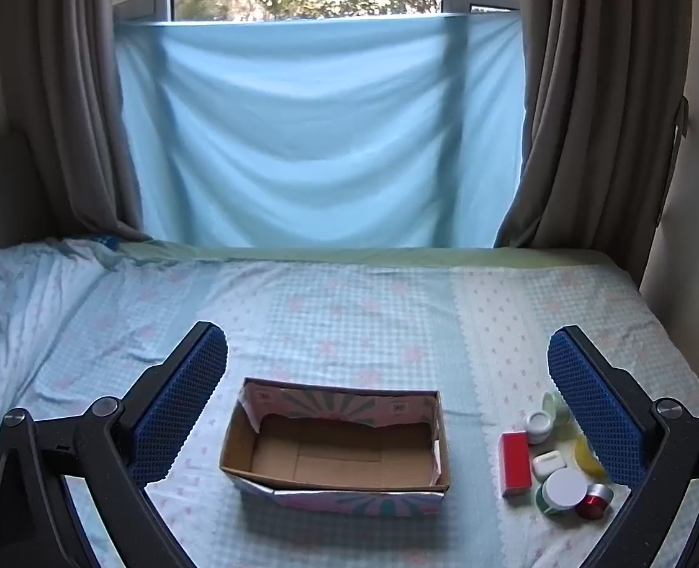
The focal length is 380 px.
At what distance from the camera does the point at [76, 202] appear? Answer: The z-distance from the camera to the point at [76, 202] is 0.985 m.
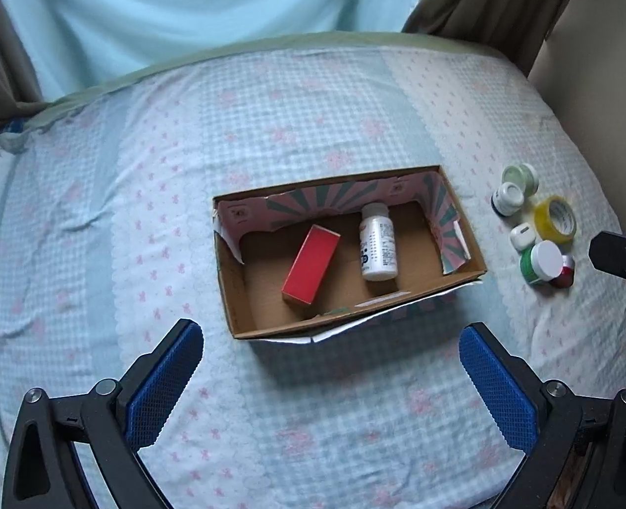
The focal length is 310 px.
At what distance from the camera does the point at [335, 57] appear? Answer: The z-distance from the camera to the point at [335, 57] is 0.581 m.
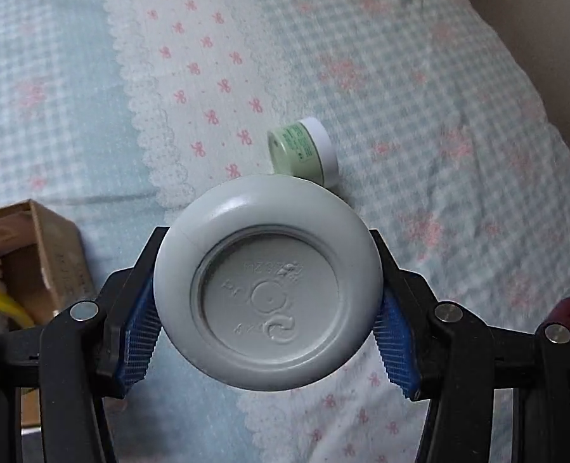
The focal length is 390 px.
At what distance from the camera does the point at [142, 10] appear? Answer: The z-distance from the camera to the point at [142, 10] is 0.379 m.
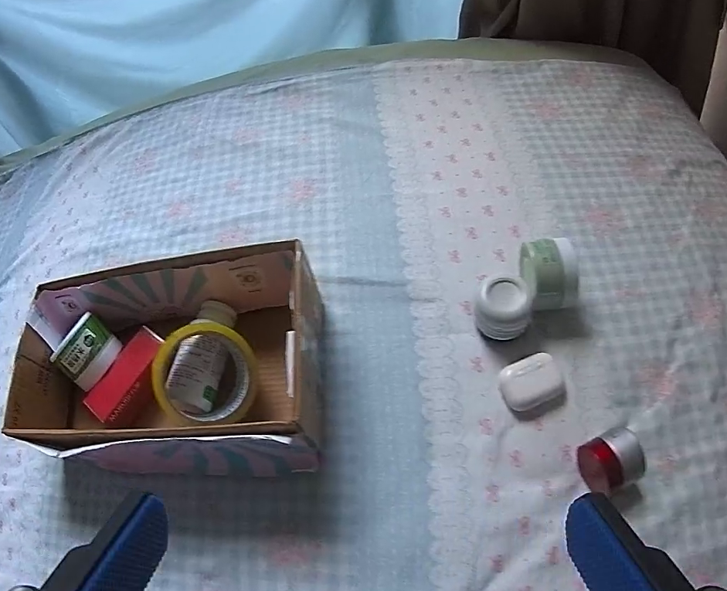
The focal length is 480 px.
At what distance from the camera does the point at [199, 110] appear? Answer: The z-distance from the camera to the point at [199, 110] is 0.682 m.
